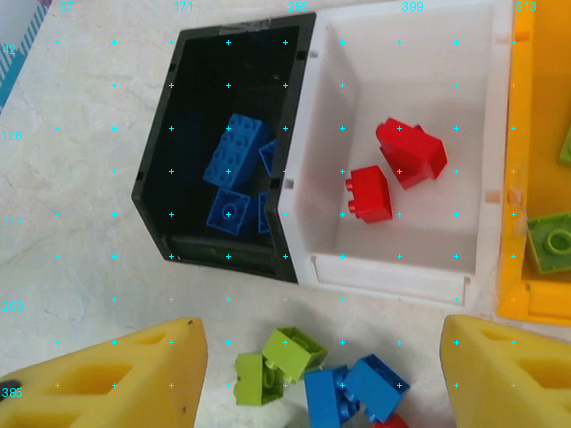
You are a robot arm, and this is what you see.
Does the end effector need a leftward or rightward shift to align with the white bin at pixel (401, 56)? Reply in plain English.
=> Should be right.
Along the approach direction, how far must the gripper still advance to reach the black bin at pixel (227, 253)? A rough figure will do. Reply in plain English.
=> 165 mm in the pointing direction.
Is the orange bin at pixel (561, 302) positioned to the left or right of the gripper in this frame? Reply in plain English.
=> Confirmed: right.
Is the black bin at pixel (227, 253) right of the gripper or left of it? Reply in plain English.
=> Looks like left.
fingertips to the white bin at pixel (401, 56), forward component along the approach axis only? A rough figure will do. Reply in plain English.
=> That'd be 227 mm.
